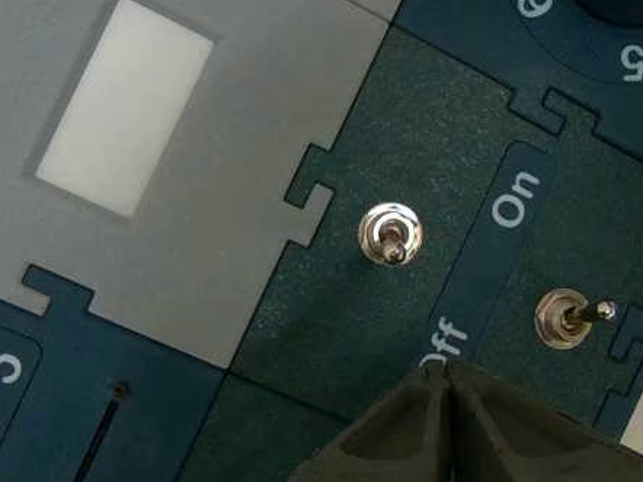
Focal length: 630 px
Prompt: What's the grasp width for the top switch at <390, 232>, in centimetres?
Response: Around 1.7 cm across.

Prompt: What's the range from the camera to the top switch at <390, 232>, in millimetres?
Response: Roughly 166 mm from the viewpoint.

